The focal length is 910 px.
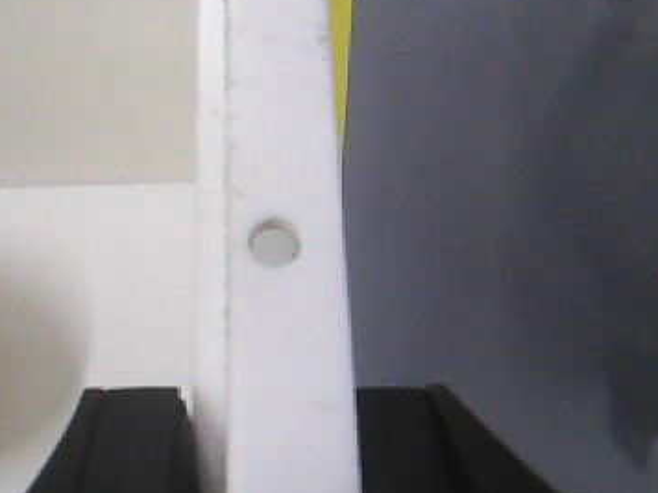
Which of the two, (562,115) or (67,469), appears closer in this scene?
(67,469)

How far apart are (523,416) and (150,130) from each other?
95.6 centimetres

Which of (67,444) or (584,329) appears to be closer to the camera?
(67,444)

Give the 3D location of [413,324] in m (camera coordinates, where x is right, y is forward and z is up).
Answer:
(0.109, 1.209, -0.101)

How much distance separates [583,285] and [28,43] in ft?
3.545

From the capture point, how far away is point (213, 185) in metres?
0.098

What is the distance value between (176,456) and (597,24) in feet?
4.614

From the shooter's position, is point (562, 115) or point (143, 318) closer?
point (143, 318)

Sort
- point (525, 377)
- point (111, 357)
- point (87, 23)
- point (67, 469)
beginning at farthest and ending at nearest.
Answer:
point (525, 377), point (111, 357), point (87, 23), point (67, 469)

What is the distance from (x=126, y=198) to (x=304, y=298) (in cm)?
24.5

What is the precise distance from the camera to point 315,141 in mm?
101

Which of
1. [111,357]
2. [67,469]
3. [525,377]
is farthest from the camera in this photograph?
[525,377]

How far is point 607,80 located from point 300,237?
1.343 m

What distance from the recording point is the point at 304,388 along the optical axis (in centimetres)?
8.9

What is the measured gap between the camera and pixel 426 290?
122.7 centimetres

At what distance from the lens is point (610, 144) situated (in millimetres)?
1315

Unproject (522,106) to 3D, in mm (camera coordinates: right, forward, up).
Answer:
(277, 1334, 203)

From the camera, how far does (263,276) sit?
94 millimetres

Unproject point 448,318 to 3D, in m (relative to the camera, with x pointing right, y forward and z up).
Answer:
(0.155, 1.213, -0.094)

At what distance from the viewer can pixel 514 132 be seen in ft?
4.329

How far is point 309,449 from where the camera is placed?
8.7cm

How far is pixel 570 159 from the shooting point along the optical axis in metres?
1.306

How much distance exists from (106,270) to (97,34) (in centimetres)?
11.8
